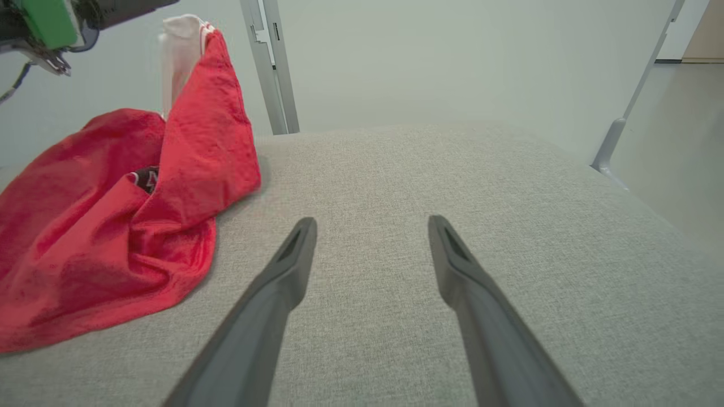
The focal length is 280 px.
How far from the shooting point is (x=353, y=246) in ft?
0.760

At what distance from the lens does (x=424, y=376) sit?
0.162 meters

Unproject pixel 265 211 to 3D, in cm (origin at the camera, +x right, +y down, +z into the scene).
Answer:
(-9.2, 0.8, 26.7)

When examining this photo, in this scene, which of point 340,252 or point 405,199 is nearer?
point 340,252

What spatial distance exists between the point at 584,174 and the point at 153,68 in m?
0.812

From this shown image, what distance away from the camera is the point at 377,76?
0.653 meters

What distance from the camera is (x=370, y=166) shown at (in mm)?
333

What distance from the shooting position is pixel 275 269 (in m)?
0.083

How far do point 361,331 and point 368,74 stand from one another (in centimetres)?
60.5

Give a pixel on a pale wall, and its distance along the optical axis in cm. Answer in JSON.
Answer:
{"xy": [452, 56], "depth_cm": 64.3}

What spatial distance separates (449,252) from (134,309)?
8.70 inches

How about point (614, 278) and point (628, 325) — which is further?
point (614, 278)

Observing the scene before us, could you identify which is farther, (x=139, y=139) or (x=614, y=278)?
(x=139, y=139)

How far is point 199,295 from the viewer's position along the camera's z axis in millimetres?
198

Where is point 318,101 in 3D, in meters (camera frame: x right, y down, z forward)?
(-0.104, -0.245, 0.672)

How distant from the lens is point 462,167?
0.332 metres

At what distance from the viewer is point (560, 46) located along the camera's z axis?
2.128 ft

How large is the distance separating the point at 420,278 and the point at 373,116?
567mm
